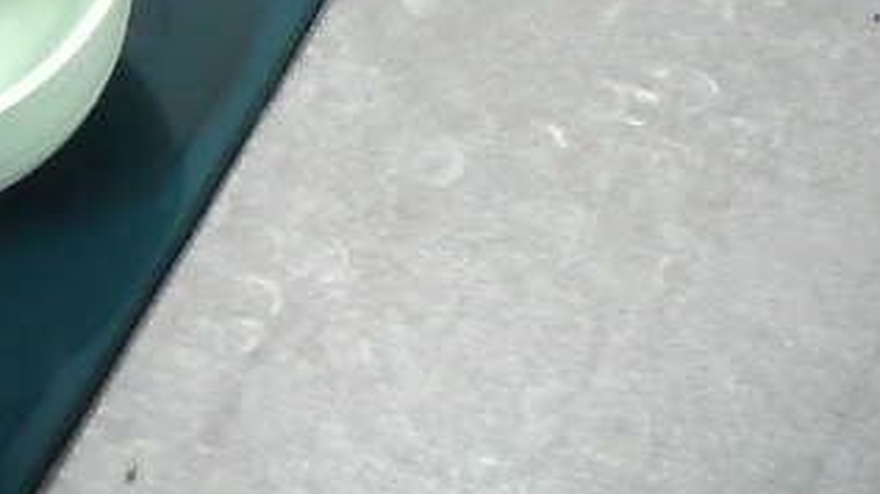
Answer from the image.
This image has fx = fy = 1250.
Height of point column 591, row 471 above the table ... 0.0 centimeters
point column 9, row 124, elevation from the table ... 5.6 centimeters
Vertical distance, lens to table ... 26.9 centimeters
